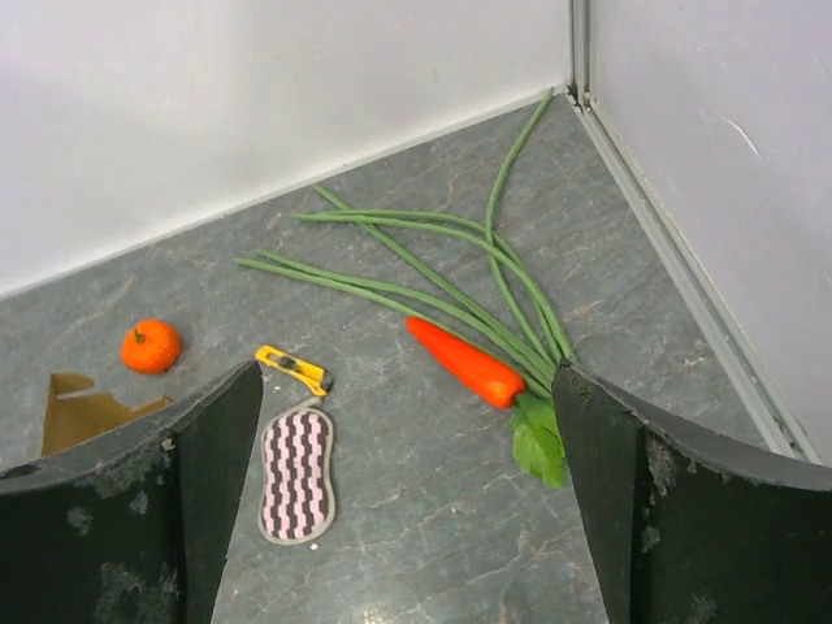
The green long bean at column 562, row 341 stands 2.6 cm high.
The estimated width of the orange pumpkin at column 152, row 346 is 7.6 cm.
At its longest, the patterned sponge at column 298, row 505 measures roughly 15.7 cm.
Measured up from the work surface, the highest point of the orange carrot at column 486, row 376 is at 4.2 cm.
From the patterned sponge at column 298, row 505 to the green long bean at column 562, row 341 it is 34.4 cm.
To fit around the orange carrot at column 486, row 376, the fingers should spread 3.6 cm.
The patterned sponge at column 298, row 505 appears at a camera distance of 56.3 cm.
